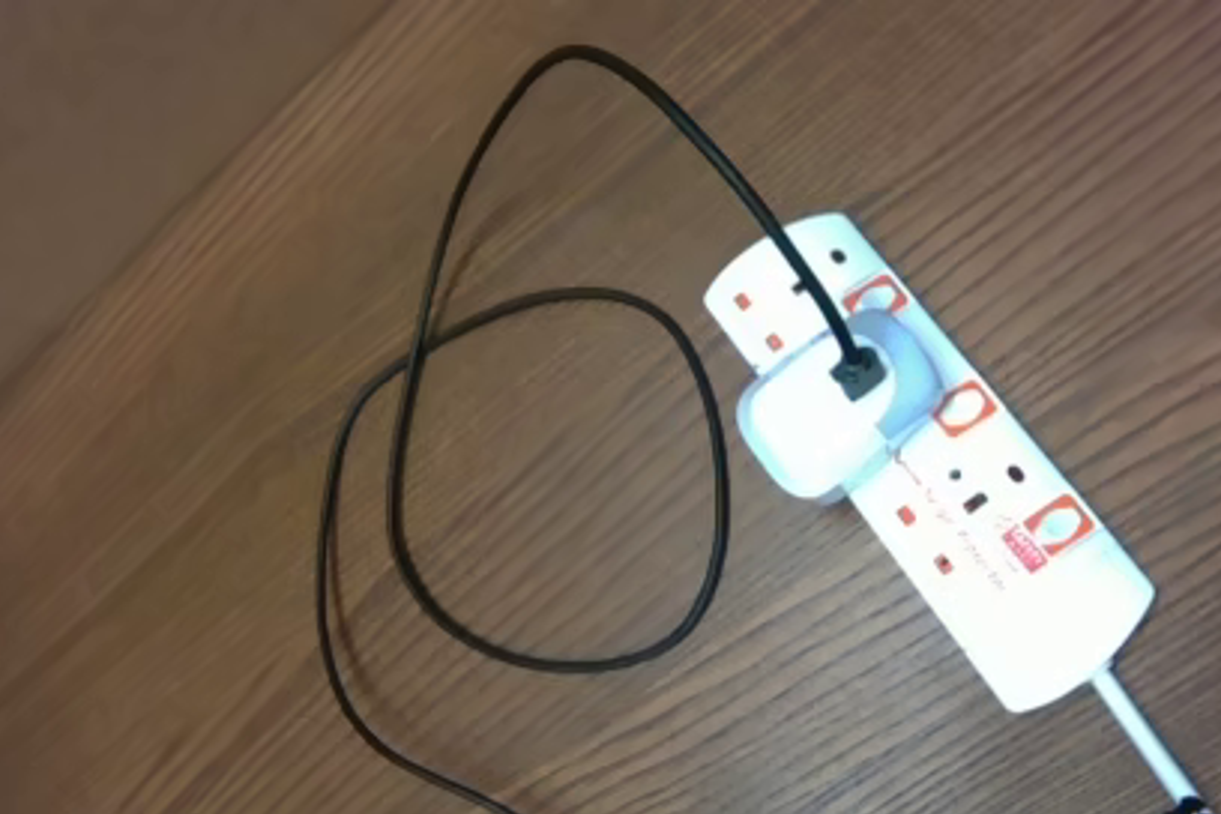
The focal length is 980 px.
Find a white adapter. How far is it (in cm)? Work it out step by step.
Location: (905, 438)
Endpoints: (737, 258), (1183, 793)
Size in pixels = sqrt((1183 - 737)**2 + (793 - 258)**2) = 697 px
Physical size ~ 25.9 cm
Distance from the camera = focal length * physical size / size in pixels = 980 * 25.9 / 697 = 36.4 cm
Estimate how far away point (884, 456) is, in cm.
34.5
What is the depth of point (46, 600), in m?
0.554
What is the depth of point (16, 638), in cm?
56.1
